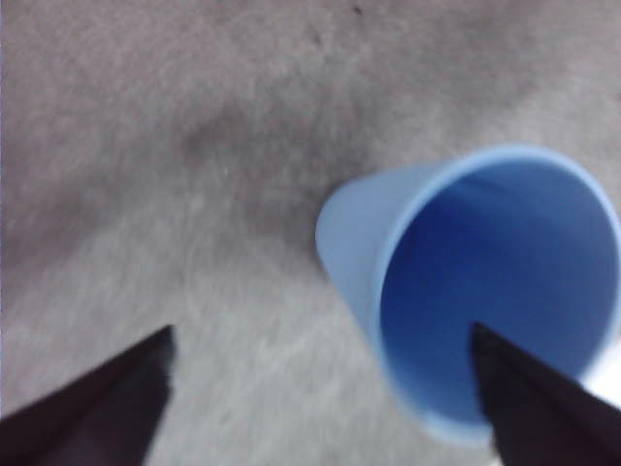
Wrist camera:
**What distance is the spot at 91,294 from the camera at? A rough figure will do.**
20 cm

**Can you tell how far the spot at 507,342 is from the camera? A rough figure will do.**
11 cm

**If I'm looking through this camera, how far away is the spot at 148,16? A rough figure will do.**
19 cm

